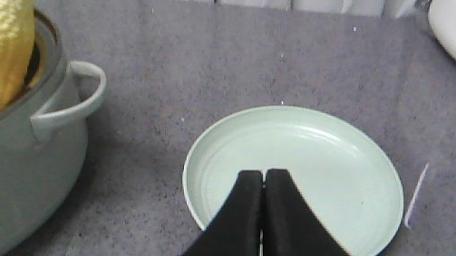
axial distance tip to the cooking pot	184 mm
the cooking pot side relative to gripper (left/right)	left
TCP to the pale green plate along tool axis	280 mm
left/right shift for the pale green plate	right: 83 mm
